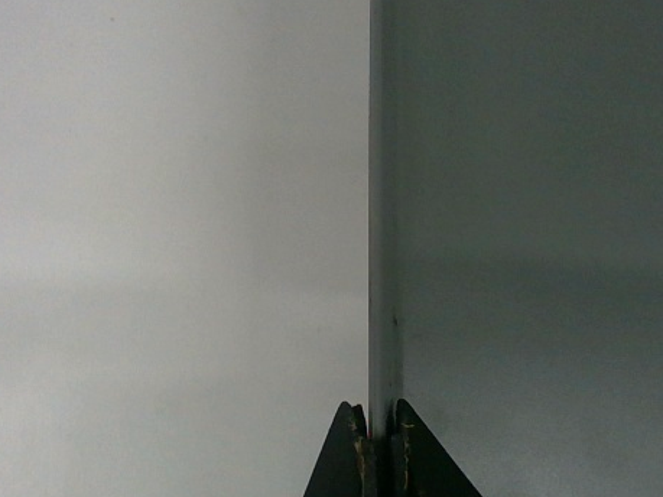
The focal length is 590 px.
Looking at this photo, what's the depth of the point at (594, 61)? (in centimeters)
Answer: about 13.3 centimeters
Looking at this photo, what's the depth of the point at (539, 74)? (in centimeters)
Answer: about 13.0 centimeters
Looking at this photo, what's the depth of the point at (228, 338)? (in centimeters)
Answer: about 19.9 centimeters
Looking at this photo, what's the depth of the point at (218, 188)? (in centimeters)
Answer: about 21.7 centimeters
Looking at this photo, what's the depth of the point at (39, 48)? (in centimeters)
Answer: about 22.9 centimeters
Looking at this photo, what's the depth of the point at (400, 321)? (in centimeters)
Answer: about 12.8 centimeters
